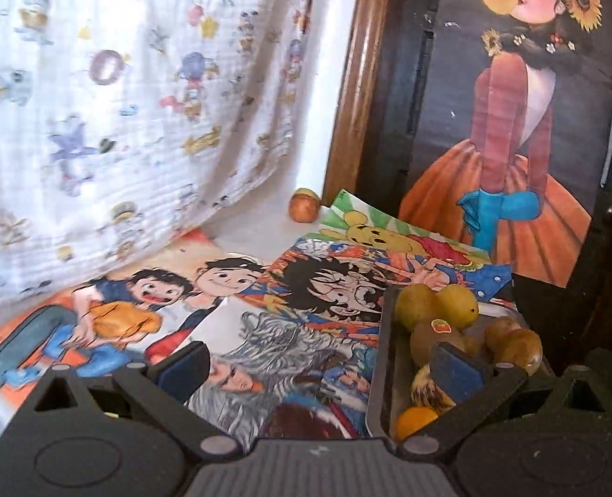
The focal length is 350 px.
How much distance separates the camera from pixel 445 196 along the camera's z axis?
92.5cm

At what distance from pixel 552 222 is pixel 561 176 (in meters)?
0.14

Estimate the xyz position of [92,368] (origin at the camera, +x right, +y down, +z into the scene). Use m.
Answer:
(-0.173, 0.094, 0.228)

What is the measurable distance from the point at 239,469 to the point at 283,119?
62.7 centimetres

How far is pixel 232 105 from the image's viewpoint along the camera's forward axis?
1.429 ft

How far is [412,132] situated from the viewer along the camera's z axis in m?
0.91

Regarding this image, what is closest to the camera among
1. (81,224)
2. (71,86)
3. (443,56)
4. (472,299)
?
(71,86)

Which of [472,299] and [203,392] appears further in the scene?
[472,299]

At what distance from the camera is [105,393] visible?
0.266 ft

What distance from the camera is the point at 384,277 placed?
52.2 centimetres

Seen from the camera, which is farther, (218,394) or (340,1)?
(340,1)

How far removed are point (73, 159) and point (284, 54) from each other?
0.42 metres

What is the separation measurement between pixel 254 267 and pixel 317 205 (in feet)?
0.93

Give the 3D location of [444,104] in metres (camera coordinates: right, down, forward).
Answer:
(0.380, -0.405, 0.851)

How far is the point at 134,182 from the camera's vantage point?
0.33 meters

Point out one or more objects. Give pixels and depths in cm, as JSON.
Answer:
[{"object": "printed cloth", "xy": [107, 100], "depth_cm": 26.5}, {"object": "metal tray", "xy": [380, 357], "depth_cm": 30.8}, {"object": "lone reddish fruit", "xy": [304, 207], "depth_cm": 70.2}, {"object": "small orange", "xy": [415, 420], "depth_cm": 21.5}]

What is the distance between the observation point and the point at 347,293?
452mm

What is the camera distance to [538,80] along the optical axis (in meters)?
0.73
